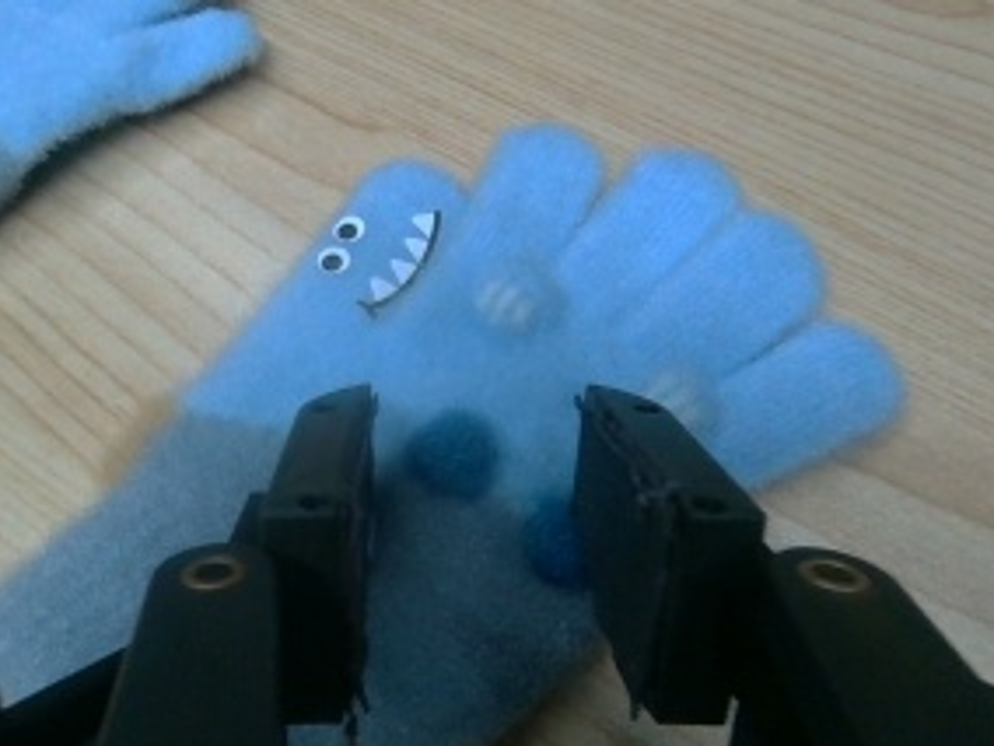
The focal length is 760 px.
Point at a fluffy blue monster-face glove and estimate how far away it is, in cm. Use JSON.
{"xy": [512, 292], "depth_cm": 13.1}
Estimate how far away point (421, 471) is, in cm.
11.8
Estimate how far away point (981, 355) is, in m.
0.122
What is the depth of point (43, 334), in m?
0.132
